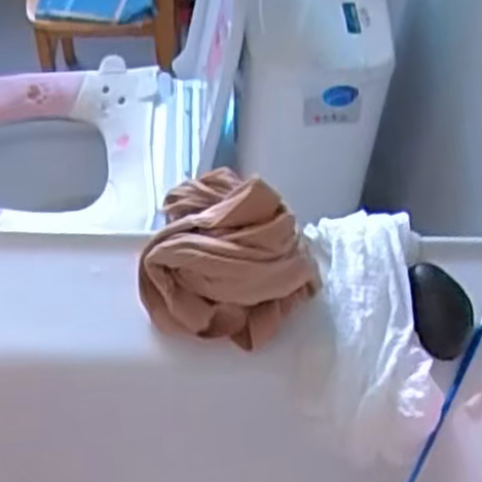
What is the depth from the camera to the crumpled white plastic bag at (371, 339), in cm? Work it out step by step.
Edges: (347, 215), (395, 466)
Physical size parallel to the image plane ≈ 16.1 cm
Apparent size = √((395 − 347)² + (466 − 215)²) = 256 px
Focal length ≈ 750 px
Depth = focal length × physical size / apparent size = 750 × 16.1 / 256 = 47.2 cm
